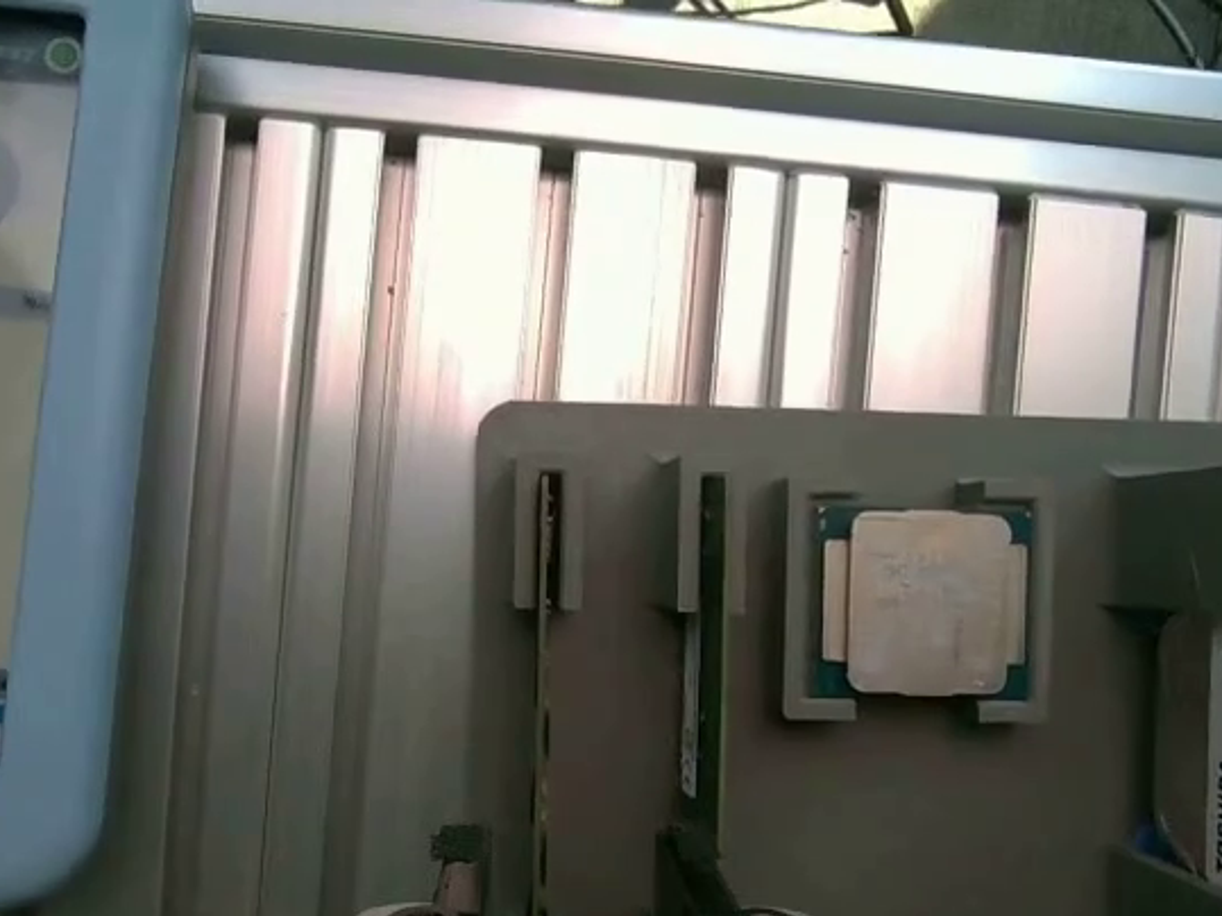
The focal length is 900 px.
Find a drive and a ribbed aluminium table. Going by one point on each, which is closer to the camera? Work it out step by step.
Drive: pixel (1216, 774), depth ≈ 19.7 cm
Ribbed aluminium table: pixel (878, 298), depth ≈ 22.7 cm
Compare the depths: 19.7 < 22.7
Answer: drive
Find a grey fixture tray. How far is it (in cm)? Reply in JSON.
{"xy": [878, 794], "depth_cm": 22.0}
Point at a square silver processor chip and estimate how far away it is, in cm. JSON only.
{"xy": [923, 599], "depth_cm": 20.7}
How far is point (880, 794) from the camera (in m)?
0.22
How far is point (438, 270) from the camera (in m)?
0.22
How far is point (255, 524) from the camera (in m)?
0.22
